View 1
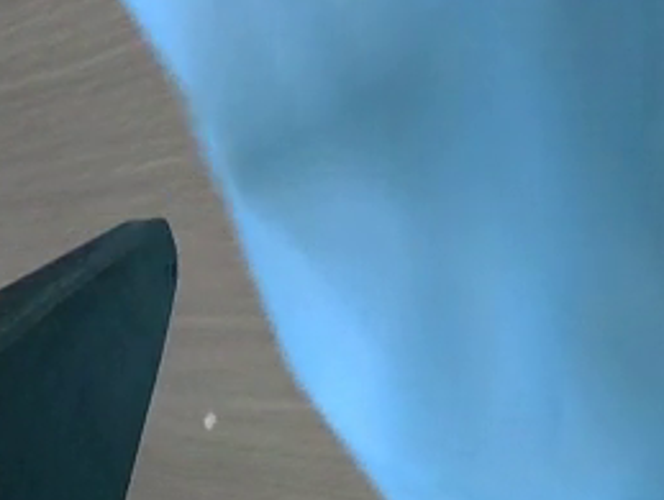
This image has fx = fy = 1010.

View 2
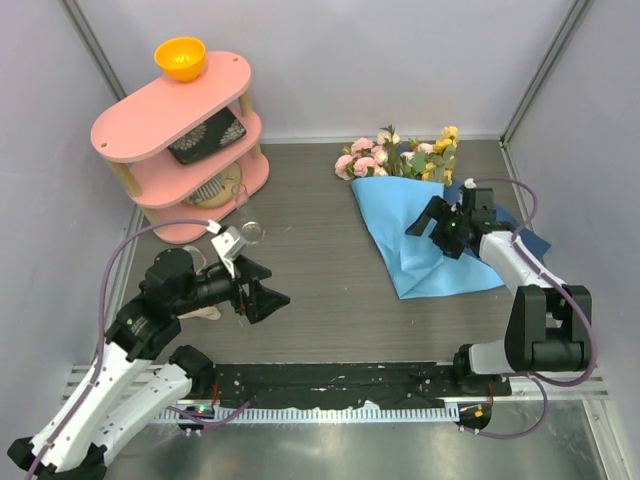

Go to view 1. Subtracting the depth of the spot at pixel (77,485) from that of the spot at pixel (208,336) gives 215 mm.
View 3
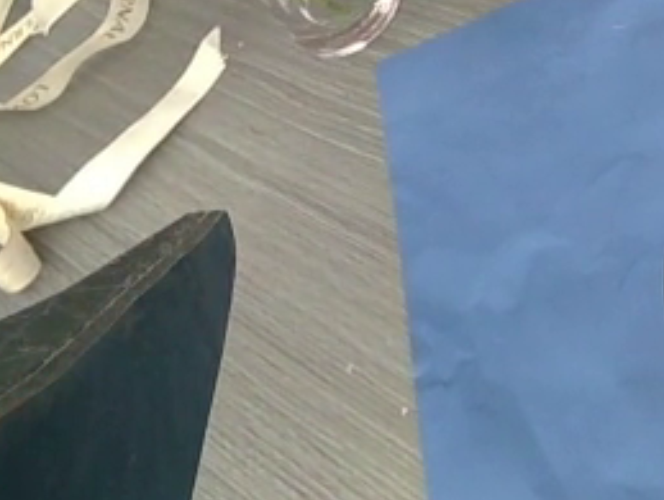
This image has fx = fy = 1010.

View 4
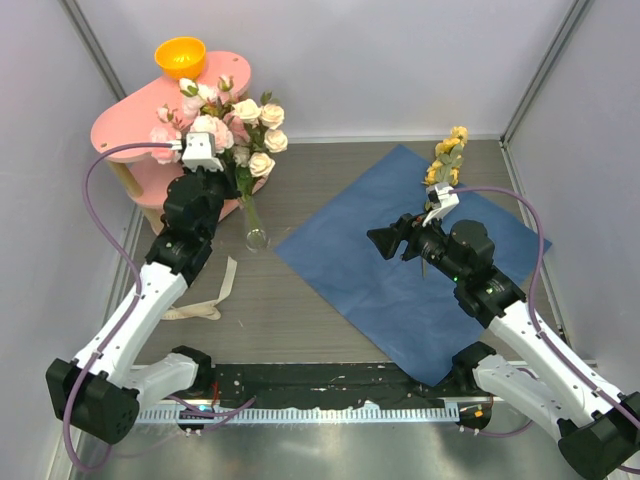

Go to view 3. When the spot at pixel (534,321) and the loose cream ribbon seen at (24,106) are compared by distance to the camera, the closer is the spot at pixel (534,321).
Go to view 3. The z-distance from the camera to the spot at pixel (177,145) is 555 mm.
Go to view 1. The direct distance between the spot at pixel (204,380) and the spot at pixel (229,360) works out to 19 mm.
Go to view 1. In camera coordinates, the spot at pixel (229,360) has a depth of 336 mm.
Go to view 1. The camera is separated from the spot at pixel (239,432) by 349 mm.
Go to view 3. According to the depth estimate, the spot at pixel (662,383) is 370 mm from the camera.
